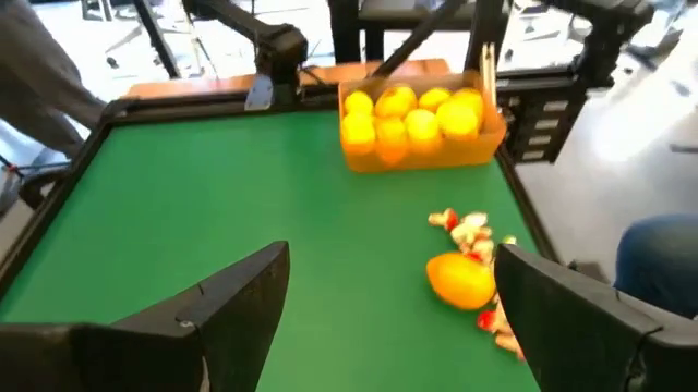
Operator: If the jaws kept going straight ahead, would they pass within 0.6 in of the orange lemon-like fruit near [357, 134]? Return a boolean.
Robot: false
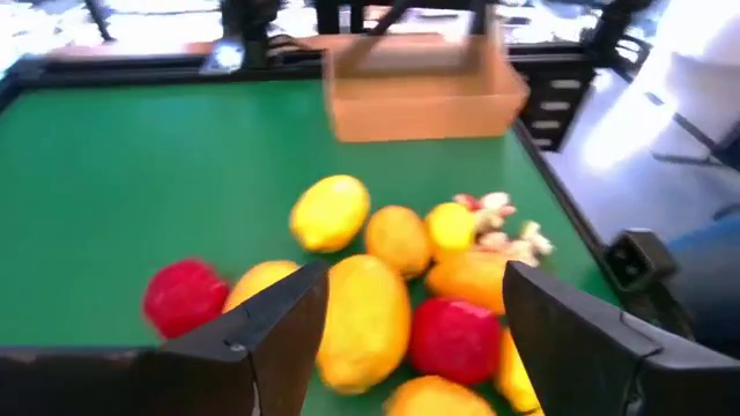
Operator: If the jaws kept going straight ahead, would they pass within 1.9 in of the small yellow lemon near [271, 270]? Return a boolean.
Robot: false
